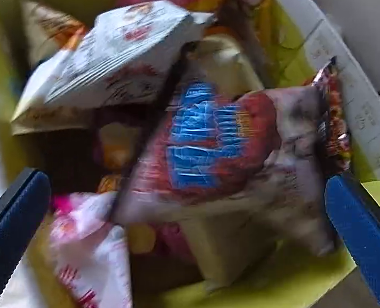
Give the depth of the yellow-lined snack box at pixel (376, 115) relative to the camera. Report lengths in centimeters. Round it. ~21 cm.
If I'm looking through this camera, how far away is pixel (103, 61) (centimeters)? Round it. ~20 cm.
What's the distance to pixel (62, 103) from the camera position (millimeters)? ~218 mm.
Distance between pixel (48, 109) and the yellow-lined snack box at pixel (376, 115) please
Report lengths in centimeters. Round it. ~24 cm.
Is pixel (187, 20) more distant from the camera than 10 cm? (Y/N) Y.
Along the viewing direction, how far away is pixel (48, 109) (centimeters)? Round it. ~22 cm.
